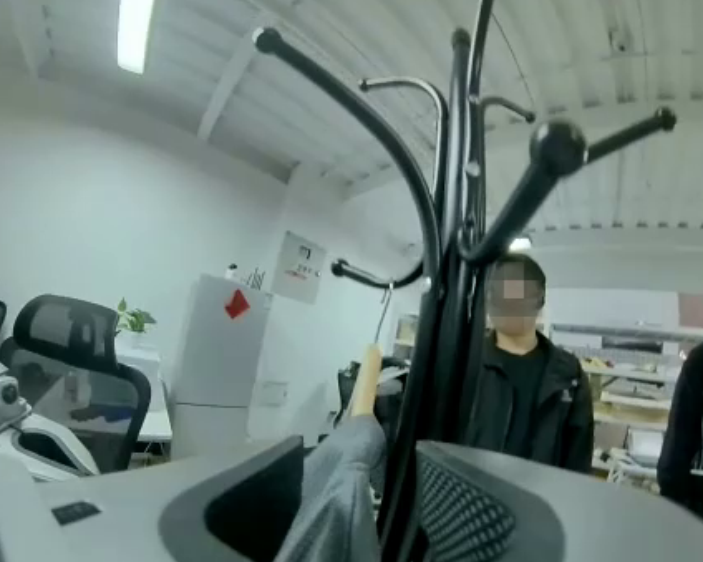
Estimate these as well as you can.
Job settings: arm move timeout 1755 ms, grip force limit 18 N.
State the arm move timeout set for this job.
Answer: 1755 ms
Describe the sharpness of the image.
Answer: The image is rather soft, with little fine detail in the background.
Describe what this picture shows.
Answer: A black coat rack with a grey garment on a hanger stands between the gripper's jaws in a white-walled room, with an office chair, a refrigerator and a person in a dark jacket behind it.
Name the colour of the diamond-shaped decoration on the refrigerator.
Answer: The diamond-shaped decoration is red.
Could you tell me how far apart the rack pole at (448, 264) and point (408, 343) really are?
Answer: about 311 cm
